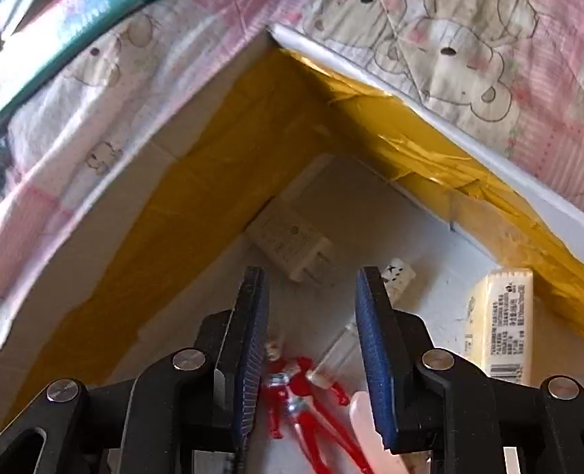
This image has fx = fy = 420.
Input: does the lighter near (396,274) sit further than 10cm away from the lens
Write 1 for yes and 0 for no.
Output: 1
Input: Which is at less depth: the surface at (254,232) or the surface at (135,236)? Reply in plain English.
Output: When the surface at (254,232) and the surface at (135,236) are compared by distance to the camera, the closer is the surface at (135,236).
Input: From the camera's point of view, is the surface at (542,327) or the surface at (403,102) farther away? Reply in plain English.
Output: Depth comparison of the surface at (403,102) and the surface at (542,327): the farther is the surface at (542,327).
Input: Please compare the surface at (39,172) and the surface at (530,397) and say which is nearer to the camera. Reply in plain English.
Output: Out of the surface at (39,172) and the surface at (530,397), closest to the camera is the surface at (530,397).
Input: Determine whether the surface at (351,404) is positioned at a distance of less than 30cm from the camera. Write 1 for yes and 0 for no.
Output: 1
